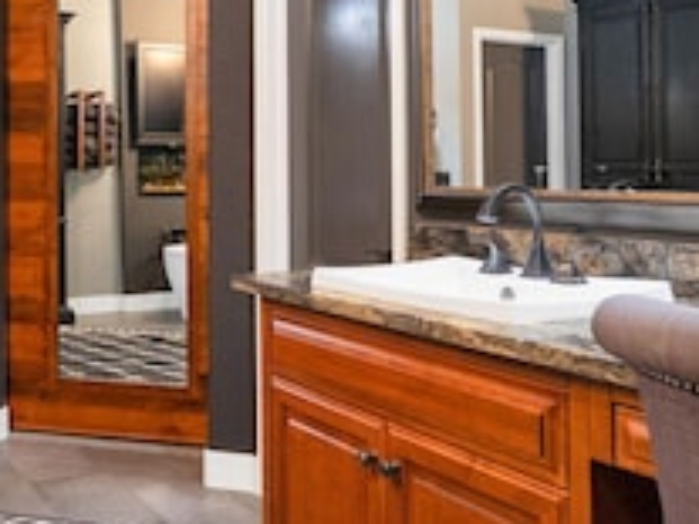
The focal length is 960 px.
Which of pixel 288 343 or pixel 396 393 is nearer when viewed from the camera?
pixel 396 393

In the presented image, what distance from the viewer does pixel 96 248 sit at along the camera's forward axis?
13.0 ft

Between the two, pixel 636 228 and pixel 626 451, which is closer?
pixel 626 451

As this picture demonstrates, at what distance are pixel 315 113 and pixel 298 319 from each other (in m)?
1.29

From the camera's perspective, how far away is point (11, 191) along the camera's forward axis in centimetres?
397

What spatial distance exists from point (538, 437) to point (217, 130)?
90.4 inches

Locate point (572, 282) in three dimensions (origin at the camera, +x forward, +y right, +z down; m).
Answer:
(1.97, 0.43, 0.03)

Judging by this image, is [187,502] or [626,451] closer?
[626,451]

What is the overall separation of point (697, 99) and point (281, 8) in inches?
71.5

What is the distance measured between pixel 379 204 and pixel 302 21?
795 millimetres

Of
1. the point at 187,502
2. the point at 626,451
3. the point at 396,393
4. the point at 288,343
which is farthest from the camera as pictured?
the point at 187,502

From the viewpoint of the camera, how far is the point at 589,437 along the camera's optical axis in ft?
4.73

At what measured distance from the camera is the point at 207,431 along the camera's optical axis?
3762 mm

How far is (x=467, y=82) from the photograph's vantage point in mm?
2432

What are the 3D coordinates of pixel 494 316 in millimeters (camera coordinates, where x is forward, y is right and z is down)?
(1671, 235, 83)

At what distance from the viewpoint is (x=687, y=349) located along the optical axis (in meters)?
1.00

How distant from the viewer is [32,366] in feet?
13.4

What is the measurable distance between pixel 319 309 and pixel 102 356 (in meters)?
2.32

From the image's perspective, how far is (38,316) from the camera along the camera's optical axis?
405cm

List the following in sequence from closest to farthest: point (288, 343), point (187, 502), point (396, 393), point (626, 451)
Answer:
point (626, 451), point (396, 393), point (288, 343), point (187, 502)

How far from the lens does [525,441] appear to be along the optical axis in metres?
1.54

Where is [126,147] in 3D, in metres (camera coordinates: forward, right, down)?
(3.89, -0.93, -0.48)

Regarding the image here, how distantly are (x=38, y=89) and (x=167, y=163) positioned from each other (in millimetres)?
667
